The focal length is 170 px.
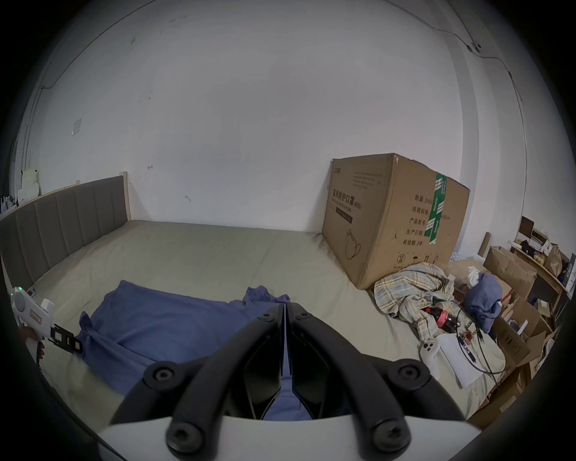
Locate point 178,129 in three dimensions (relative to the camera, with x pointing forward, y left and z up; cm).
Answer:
(83.7, 71.6, 66.5)

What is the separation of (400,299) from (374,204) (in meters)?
0.336

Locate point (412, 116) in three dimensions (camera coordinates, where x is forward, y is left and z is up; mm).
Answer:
(874, -952, 878)

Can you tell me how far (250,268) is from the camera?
64.5cm

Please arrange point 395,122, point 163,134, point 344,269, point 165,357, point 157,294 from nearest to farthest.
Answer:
point 165,357 < point 157,294 < point 344,269 < point 163,134 < point 395,122

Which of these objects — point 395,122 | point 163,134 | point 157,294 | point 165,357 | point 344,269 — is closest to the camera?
point 165,357

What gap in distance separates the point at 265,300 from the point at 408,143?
4.560 feet

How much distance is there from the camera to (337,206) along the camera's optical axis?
891 mm

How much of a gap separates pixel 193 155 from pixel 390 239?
1.160 m

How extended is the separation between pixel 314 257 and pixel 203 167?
2.821 feet

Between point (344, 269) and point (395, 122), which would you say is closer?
point (344, 269)

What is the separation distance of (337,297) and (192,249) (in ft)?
2.146

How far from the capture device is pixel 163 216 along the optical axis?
1.026 meters

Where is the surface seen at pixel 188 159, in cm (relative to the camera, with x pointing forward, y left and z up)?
(91.9, 64.4, 46.2)

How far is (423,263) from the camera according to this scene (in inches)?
21.28

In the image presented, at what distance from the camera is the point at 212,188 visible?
1.002 metres

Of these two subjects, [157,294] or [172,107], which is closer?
[157,294]

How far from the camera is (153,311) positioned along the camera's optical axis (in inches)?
13.56

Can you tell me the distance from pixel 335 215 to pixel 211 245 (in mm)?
668

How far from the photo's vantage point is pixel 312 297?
1.731 feet

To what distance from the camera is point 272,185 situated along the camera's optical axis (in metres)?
1.033

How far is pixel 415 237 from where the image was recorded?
521mm

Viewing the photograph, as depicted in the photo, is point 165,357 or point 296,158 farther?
point 296,158
